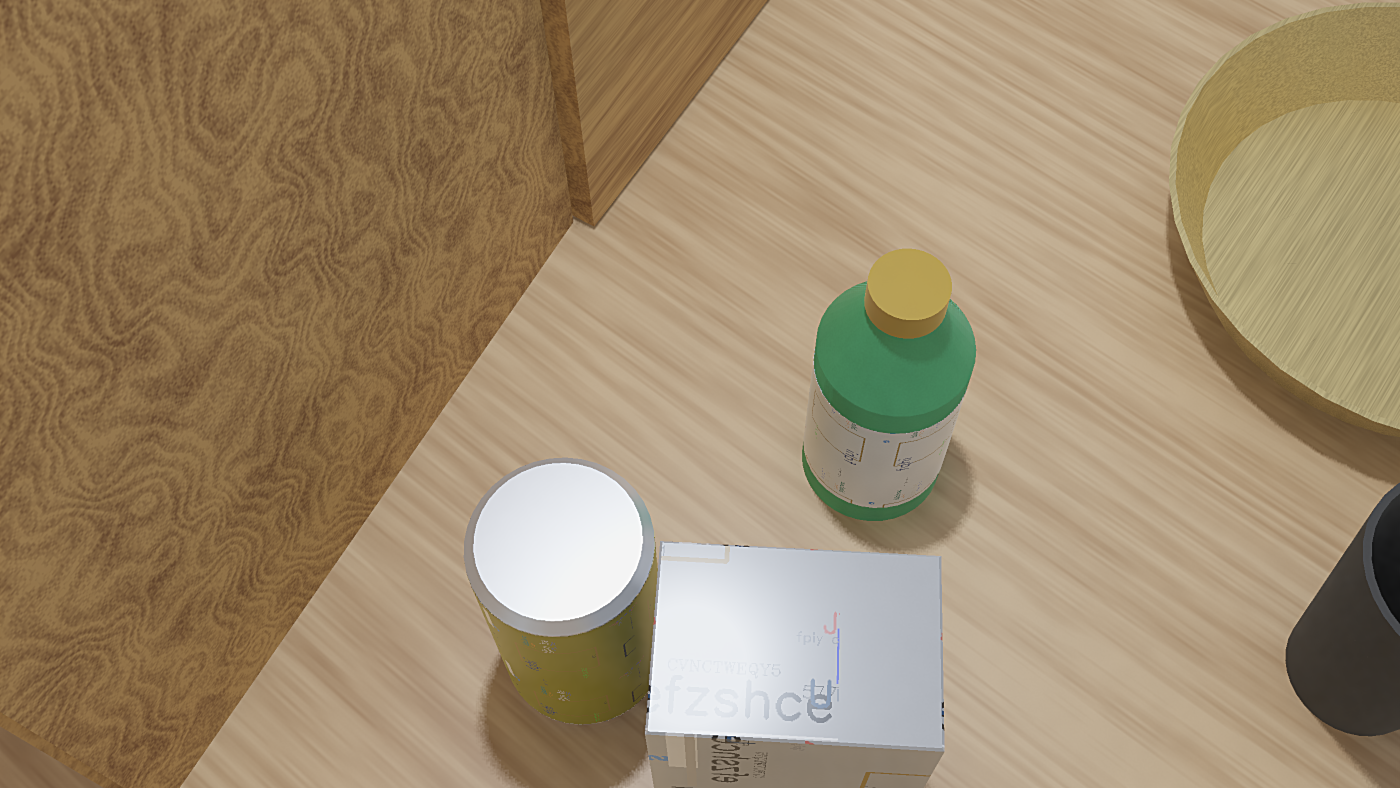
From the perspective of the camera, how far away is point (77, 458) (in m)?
0.425

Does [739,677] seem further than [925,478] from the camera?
No

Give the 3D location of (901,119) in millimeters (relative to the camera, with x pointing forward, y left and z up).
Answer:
(732, -102, 138)

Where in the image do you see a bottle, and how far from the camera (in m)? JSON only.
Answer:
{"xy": [886, 388], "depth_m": 0.536}

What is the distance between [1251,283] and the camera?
68.1 cm

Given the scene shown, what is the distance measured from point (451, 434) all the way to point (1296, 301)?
15.56 inches

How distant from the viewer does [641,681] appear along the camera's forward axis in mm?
571

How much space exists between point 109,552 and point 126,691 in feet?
0.240

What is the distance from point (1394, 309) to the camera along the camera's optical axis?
673 mm

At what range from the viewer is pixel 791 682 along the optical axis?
429 millimetres

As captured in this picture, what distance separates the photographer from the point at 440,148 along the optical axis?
54.7 cm

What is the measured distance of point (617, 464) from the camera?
64.5 cm

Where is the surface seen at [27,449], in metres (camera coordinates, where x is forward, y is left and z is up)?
(0.402, 0.186, -0.015)

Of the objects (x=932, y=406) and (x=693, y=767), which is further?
(x=932, y=406)

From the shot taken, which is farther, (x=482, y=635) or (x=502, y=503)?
(x=482, y=635)

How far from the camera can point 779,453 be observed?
646 mm

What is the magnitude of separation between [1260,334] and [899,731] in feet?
1.118

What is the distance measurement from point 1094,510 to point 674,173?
259 millimetres
